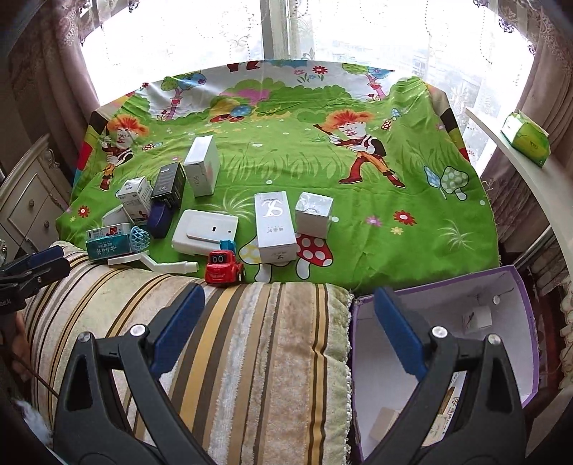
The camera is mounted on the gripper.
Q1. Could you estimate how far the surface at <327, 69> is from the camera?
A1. 533 mm

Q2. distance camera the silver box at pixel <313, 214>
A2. 250 mm

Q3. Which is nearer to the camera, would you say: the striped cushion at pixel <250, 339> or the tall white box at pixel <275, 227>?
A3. The striped cushion

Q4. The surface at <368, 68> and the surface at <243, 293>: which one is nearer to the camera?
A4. The surface at <243, 293>

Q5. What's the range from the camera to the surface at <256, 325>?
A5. 157 mm

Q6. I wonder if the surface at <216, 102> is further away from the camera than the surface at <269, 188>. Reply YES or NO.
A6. YES

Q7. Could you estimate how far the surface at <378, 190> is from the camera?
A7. 335 mm

